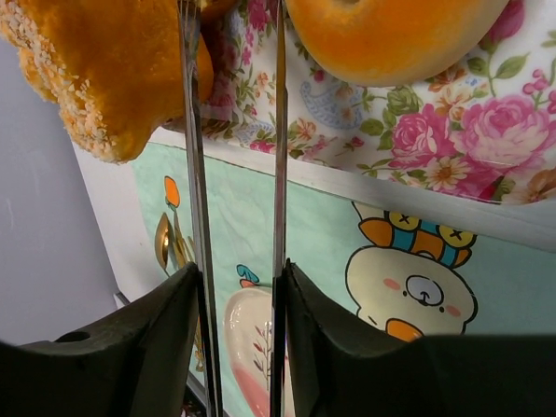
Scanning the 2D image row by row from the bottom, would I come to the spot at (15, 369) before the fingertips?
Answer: yes
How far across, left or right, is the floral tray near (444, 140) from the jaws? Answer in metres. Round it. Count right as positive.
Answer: +0.08
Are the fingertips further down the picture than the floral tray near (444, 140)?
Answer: yes
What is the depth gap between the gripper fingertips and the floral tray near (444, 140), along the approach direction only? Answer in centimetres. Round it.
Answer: 4
